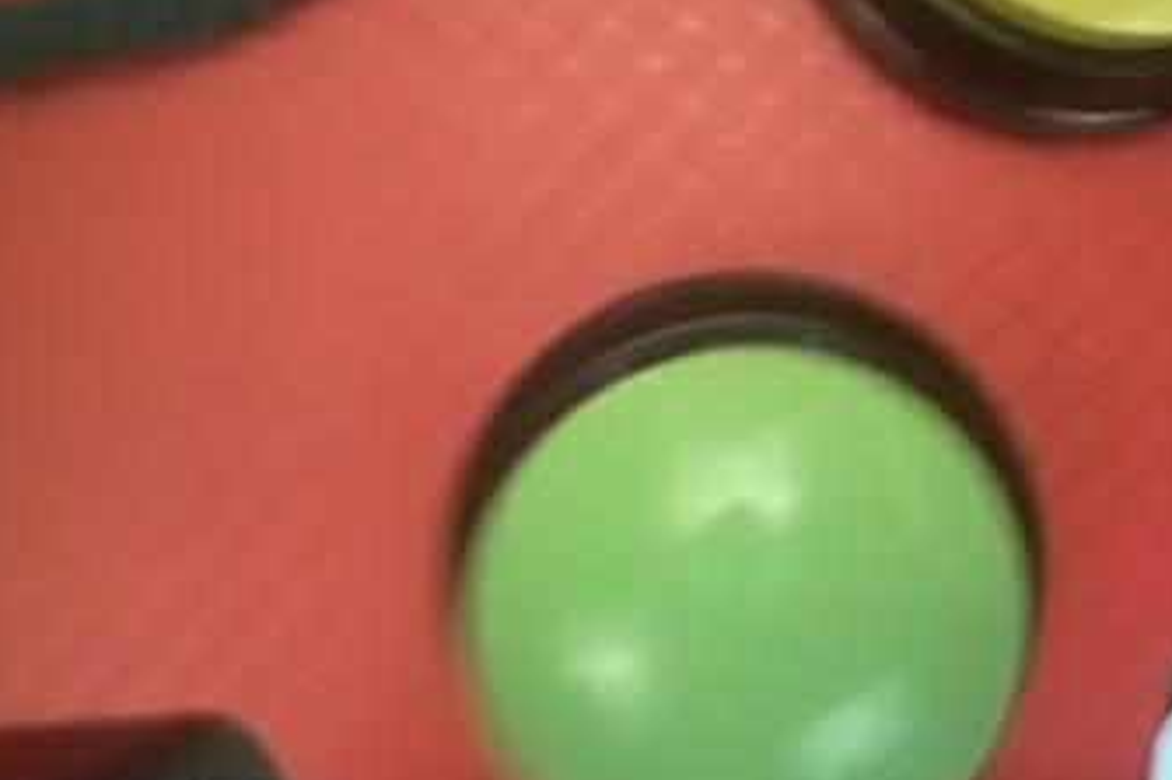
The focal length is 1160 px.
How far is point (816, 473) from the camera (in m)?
0.14
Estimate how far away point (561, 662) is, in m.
0.14
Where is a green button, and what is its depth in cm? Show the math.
Location: (746, 617)
Endpoints: (491, 747), (1009, 501)
Span in the image = sqrt((1009 - 491)**2 + (747 - 501)**2) = 573 px
Physical span ~ 7.3 cm
Distance = focal length * physical span / span in the image = 1160 * 7.3 / 573 = 14.8 cm
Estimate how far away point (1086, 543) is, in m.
0.18
